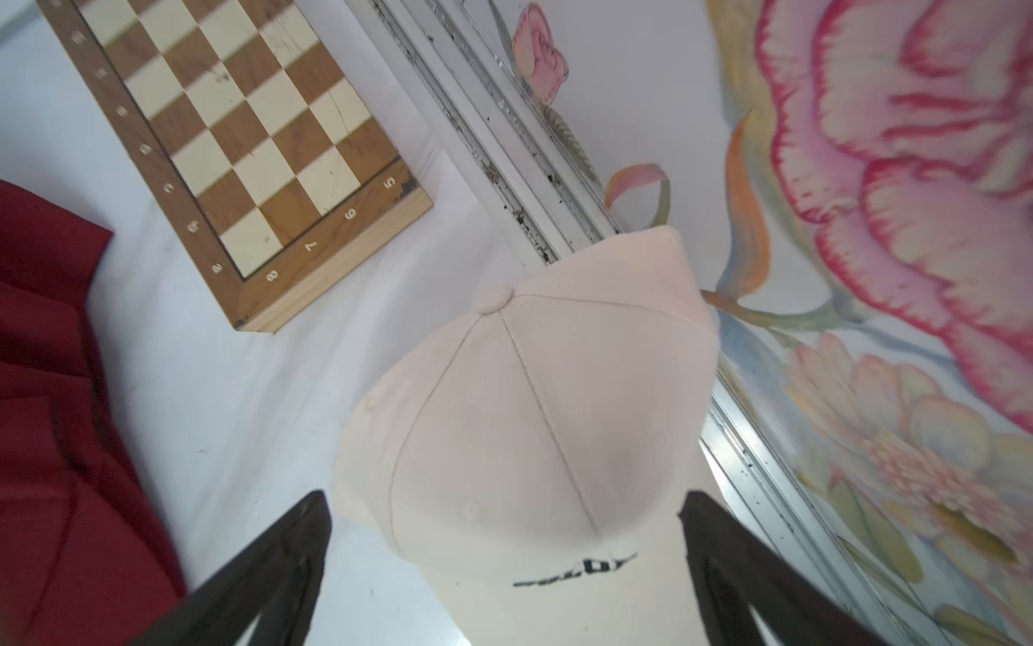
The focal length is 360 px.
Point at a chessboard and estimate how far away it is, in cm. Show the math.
Location: (277, 176)
Endpoints: (141, 174), (331, 56)
Span in pixels = sqrt((331 - 141)^2 + (174 - 56)^2) = 224 px
Actual span: about 12.1 cm
Depth = focal length * actual span / span in pixels = 360 * 12.1 / 224 = 19.4 cm
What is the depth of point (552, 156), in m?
0.26
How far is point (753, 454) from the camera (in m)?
0.25
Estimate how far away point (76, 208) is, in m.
0.23
